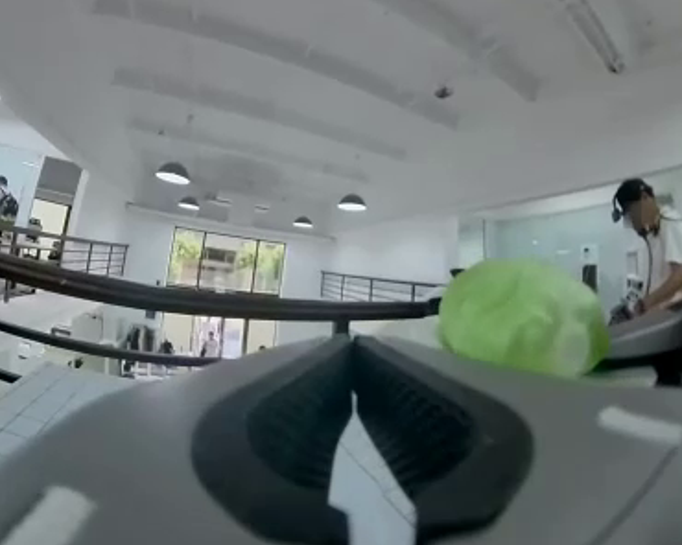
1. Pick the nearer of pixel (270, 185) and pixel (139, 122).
Pixel (139, 122).
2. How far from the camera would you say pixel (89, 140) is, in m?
3.36 m.
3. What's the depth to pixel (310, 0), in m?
1.78 m.
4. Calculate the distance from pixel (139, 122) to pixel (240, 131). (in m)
1.95 m.
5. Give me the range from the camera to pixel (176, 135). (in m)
4.08 m.
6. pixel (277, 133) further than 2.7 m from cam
Yes.
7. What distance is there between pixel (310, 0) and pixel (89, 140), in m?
4.33 m.
